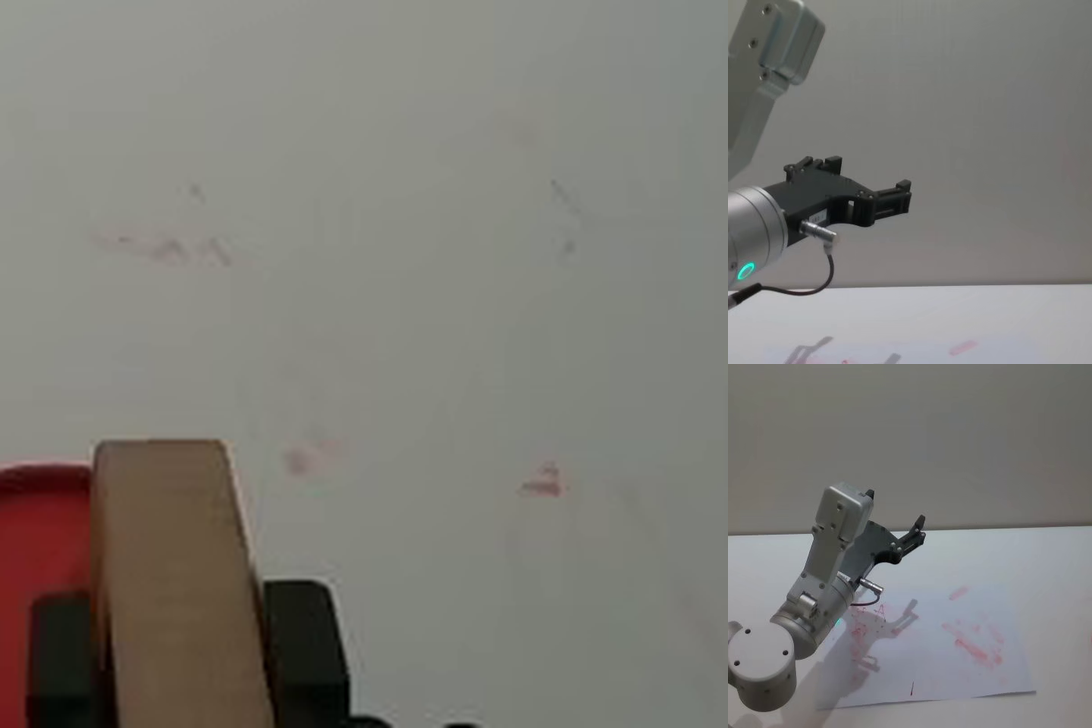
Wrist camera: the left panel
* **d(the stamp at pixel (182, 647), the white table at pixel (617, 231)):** 17 cm
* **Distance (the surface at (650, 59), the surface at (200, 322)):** 13 cm
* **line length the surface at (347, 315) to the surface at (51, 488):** 7 cm
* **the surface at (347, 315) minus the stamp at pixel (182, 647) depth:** 11 cm
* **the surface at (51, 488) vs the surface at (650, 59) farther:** The surface at (650, 59)
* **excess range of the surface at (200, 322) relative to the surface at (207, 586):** 9 cm
